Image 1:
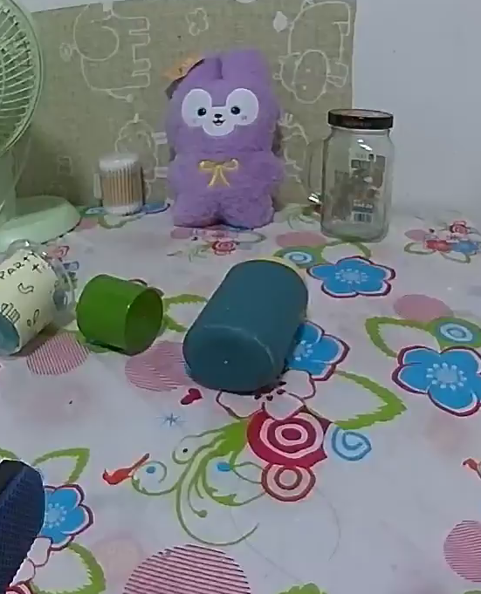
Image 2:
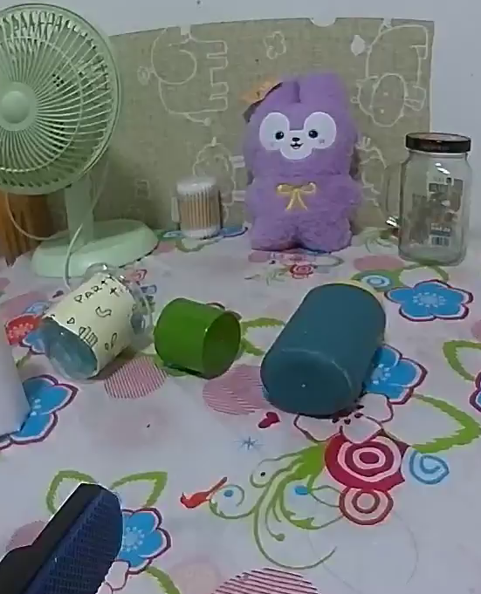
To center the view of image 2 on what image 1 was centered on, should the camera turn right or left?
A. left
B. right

B. right

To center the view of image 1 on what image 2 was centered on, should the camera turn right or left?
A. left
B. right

A. left

